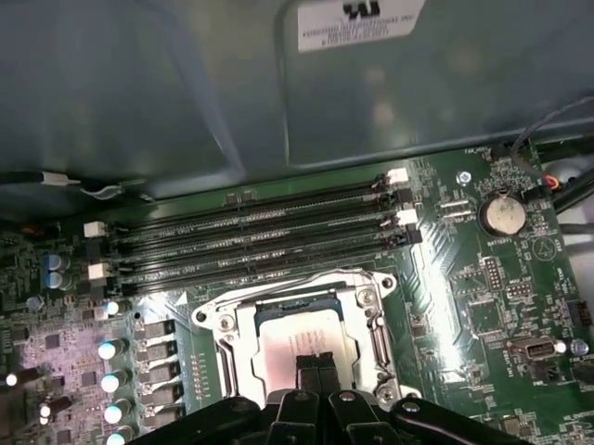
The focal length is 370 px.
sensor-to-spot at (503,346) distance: 181 mm.
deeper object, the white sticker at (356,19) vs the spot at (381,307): The spot at (381,307).
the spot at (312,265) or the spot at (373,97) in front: The spot at (373,97).
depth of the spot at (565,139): 214 mm.
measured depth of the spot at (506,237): 189 mm.
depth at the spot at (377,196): 188 mm.
